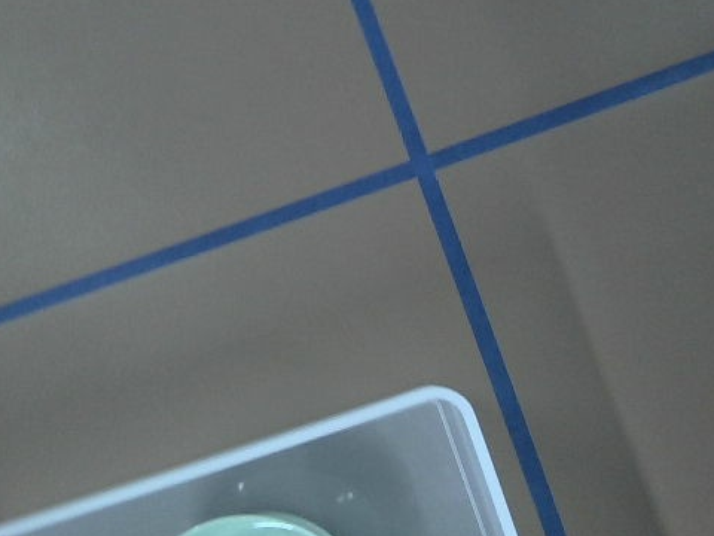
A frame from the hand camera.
In three-dimensional space, how far apart are the spot at pixel column 61, row 429 and the spot at pixel column 287, row 45?
=> Roughly 240 mm.
How far away does the spot at pixel column 61, row 429 sit from the point where this was shot?
=> Roughly 375 mm.
Find the distance between the spot at pixel column 287, row 45 and the camera.
=> Roughly 372 mm.
